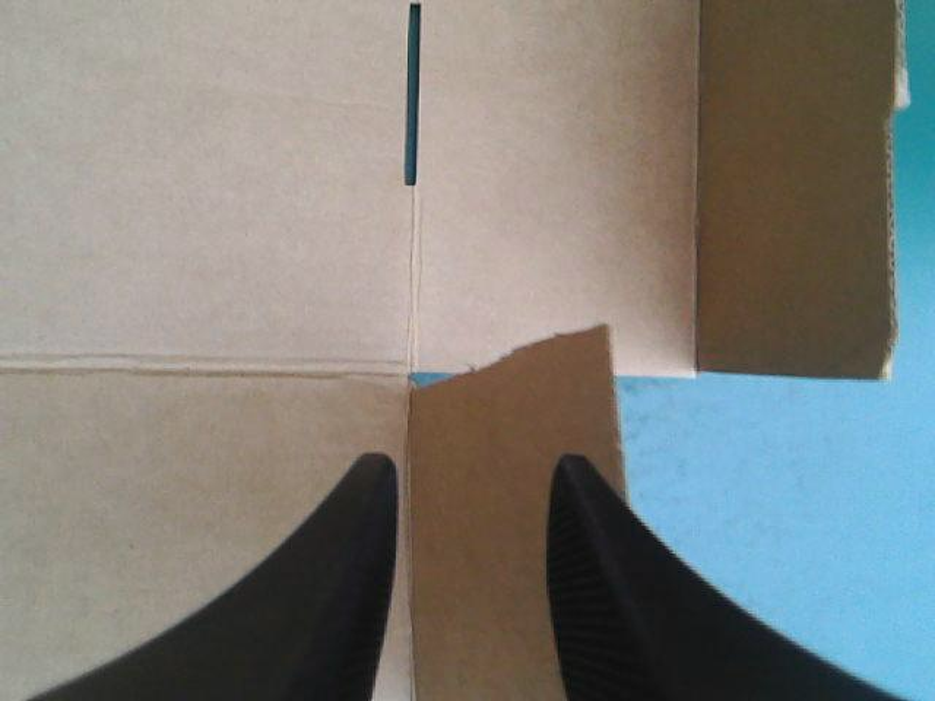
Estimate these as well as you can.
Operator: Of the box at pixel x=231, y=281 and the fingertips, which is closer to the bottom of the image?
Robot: the fingertips
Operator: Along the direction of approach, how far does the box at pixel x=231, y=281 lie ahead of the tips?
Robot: 10.4 cm
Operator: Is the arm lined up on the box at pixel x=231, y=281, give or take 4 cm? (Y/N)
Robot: N
